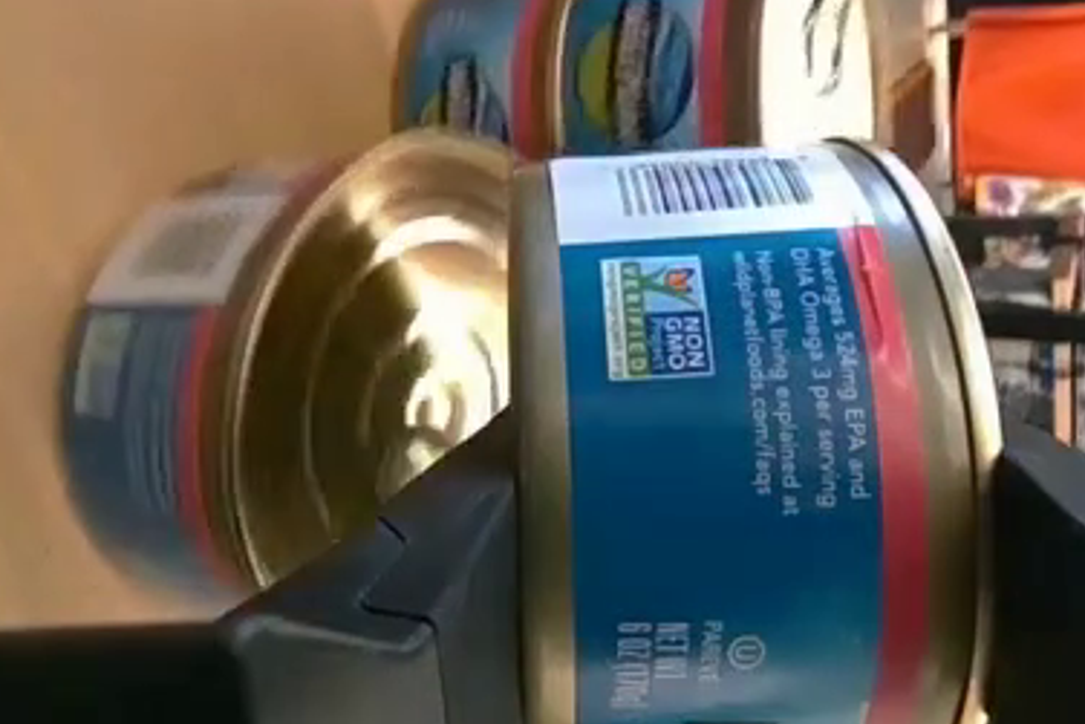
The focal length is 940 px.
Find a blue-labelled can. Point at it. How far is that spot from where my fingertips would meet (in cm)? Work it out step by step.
Where the fingertips would meet: at (760, 439), depth ≈ 10.9 cm
Blue-labelled can: at (757, 408), depth ≈ 8.3 cm
Ahead = object depth - fingertip depth = 8.3 - 10.9 = -2.6 cm
Right of the fingertips ≈ -0.3 cm
Down from the fingertips ≈ -0.7 cm
Total distance = √(ahead² + right² + down²) = √((-2.6)² + (-0.3)² + (-0.7)²) = 2.7 cm
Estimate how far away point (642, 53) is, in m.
0.162
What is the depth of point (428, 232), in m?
0.139
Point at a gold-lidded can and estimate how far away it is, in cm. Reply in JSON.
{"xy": [290, 362], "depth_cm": 12.2}
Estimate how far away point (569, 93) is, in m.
0.169
